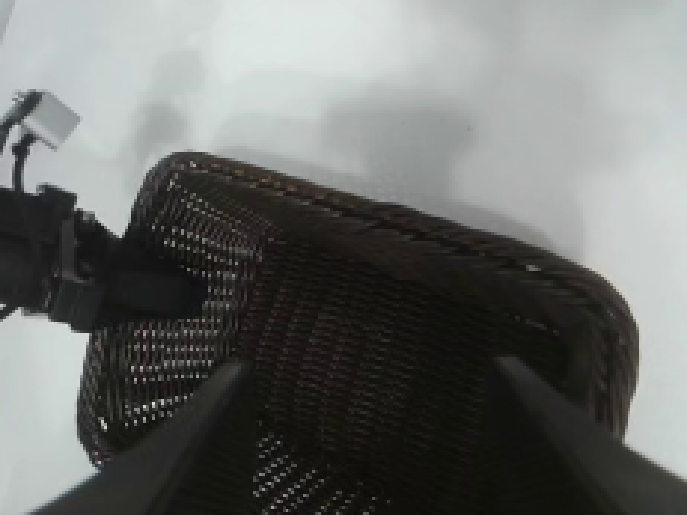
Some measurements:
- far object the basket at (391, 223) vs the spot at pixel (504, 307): spot at pixel (504, 307)
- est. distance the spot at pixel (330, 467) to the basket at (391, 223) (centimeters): 16.9
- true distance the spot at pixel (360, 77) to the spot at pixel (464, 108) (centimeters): 8.1
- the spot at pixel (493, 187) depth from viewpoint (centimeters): 34.4
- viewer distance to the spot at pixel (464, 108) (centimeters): 36.4
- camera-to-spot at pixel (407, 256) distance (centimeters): 29.6
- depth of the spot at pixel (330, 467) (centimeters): 35.8
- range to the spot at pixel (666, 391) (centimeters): 28.2
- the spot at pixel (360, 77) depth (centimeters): 40.6
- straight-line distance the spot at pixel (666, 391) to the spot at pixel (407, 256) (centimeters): 13.7
